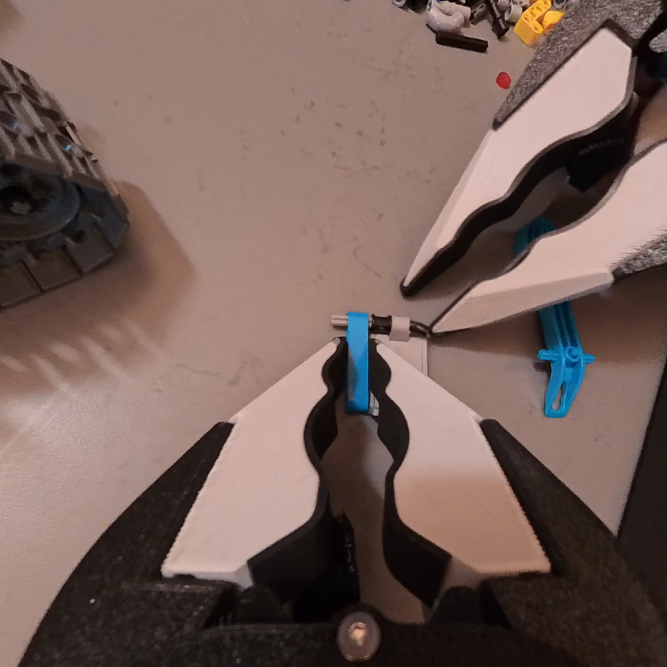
<question>Which is the far one, the grey bush near 394,323 or the spot at pixel 649,302?</question>
<answer>The spot at pixel 649,302.</answer>
<question>If I'm looking through this camera, how far away is the beige table near 251,116? Round it.</question>
<answer>Approx. 19 cm.</answer>
<question>Where along the depth axis is the spot at pixel 555,225, counting from the camera? Round it.</question>
<answer>Approx. 21 cm.</answer>
<question>checking depth order, the spot at pixel 16,171 or the spot at pixel 606,374 nearer the camera?</question>
<answer>The spot at pixel 16,171.</answer>
<question>Measured from the camera, is the spot at pixel 151,437 farther than the spot at pixel 586,173? True or false?</question>
<answer>False.</answer>
